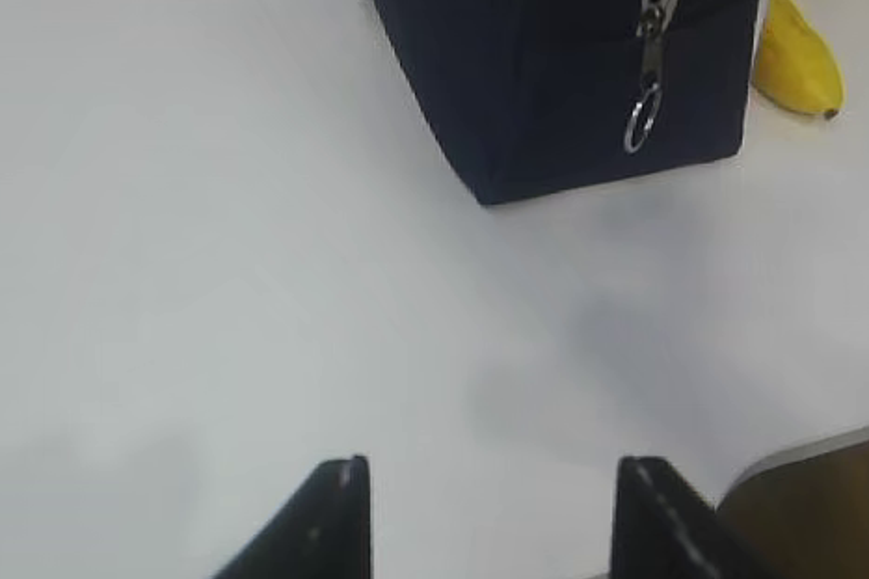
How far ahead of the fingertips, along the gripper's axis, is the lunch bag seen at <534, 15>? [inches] 10.6
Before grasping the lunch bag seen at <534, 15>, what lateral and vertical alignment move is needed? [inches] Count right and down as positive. 0.7, -1.6
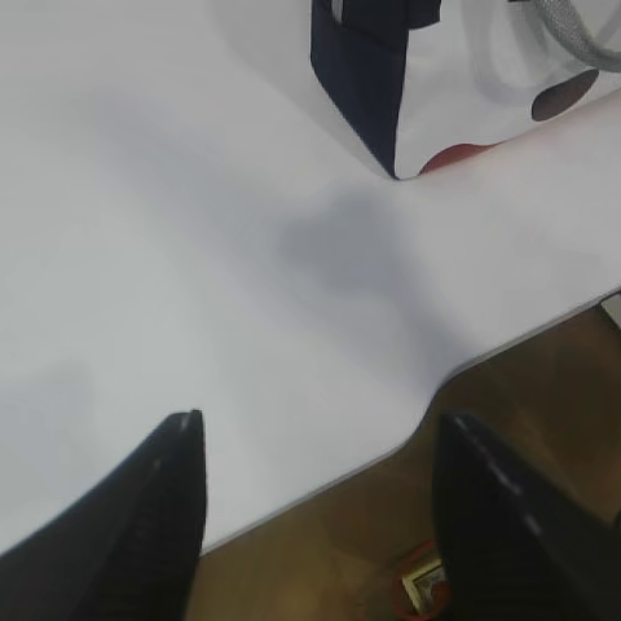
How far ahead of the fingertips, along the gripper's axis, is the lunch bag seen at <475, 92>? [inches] 13.2
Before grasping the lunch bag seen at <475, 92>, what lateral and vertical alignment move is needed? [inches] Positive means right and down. 4.1, -1.7
